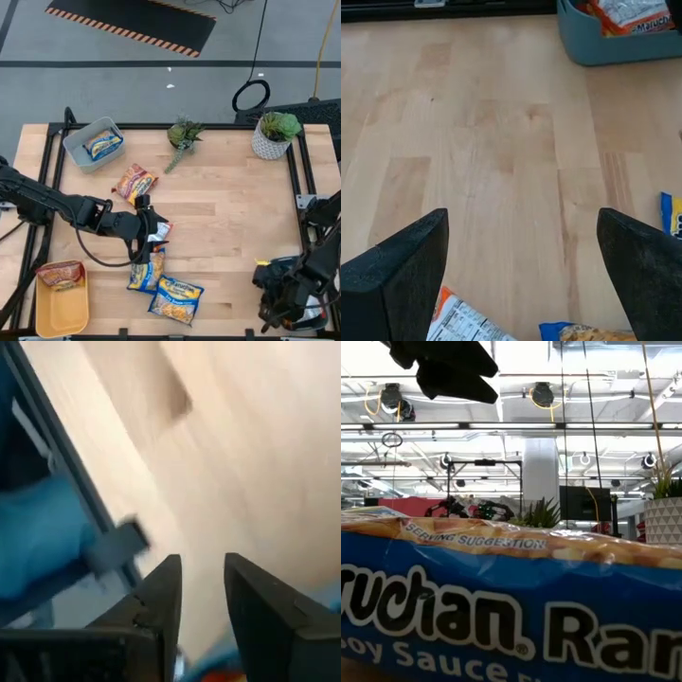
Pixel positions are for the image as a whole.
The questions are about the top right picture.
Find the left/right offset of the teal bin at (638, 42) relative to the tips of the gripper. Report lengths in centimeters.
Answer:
Right 16.3 cm.
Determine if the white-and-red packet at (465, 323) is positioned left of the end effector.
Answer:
Yes.
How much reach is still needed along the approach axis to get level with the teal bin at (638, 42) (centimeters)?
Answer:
31.5 cm.
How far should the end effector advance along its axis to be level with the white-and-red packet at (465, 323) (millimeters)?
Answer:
73 mm.
